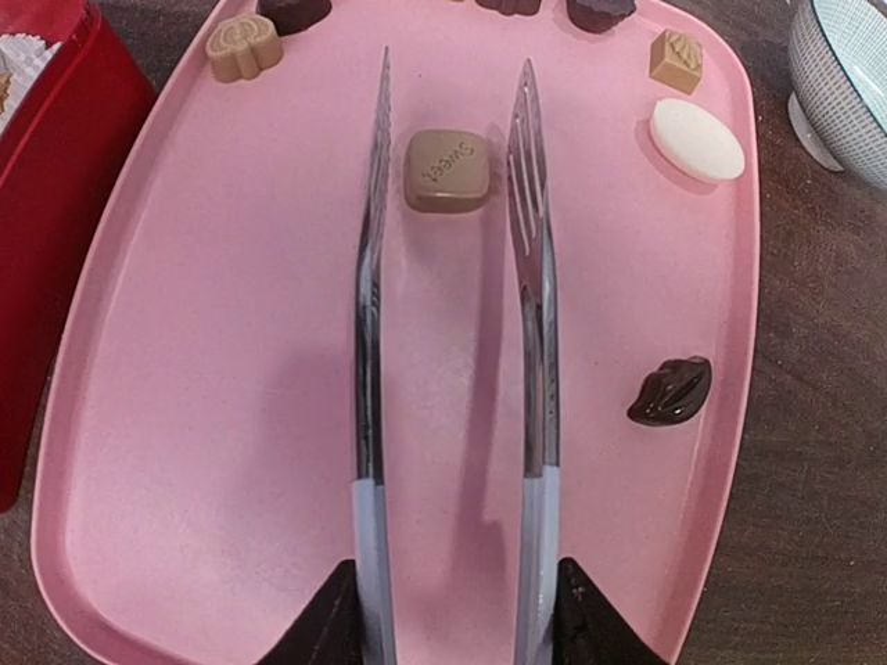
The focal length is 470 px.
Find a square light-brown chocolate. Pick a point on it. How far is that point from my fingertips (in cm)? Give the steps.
Where the fingertips would meet: pixel (458, 581), depth ~ 9.2 cm
Square light-brown chocolate: pixel (448, 160), depth ~ 13.8 cm
Ahead = object depth - fingertip depth = 13.8 - 9.2 = 4.6 cm
Right of the fingertips ~ -0.2 cm
Down from the fingertips ~ -10.6 cm
Distance = sqrt(ahead**2 + right**2 + down**2) = sqrt(4.6**2 + (-0.2)**2 + (-10.6)**2) = 11.6 cm
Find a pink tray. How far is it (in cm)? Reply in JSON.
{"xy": [191, 520], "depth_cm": 12.2}
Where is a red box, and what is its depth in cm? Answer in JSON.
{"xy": [65, 144], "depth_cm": 10.1}
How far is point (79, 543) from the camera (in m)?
0.115
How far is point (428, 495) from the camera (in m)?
0.132
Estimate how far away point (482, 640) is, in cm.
12.6
